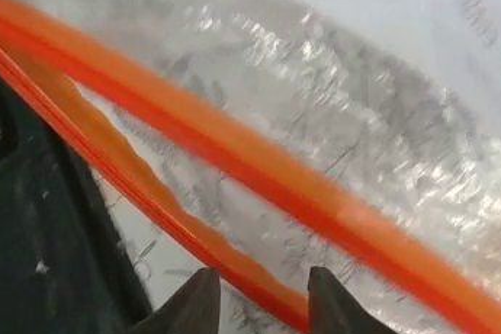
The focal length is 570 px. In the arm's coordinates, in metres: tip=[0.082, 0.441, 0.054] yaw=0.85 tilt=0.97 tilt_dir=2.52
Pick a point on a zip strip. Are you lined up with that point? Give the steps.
Zip strip: pixel (282, 182)
Spot straight below the gripper: (278, 279)
Gap right in the image: about 0.004 m
Gap up in the image: about 0.029 m
Image right, in the arm's axes = (cos(yaw), sin(yaw)) = (cos(0.85), sin(0.85)) = (0.660, 0.751)
Image up, in the arm's axes = (-sin(yaw), cos(yaw)) = (-0.751, 0.660)
Move = gap right * image right + gap up * image up = 0.004 * (0.660, 0.751) + 0.029 * (-0.751, 0.660) = (-0.019, 0.022) m
Goal = tip + move = (0.082, 0.441) + (-0.019, 0.022) = (0.063, 0.463) m
Distance to move = sqrt((-0.019)^2 + 0.022^2) = 0.029 m
Lined up (within 0.02 m)? 0.029 >= 0.02, so no
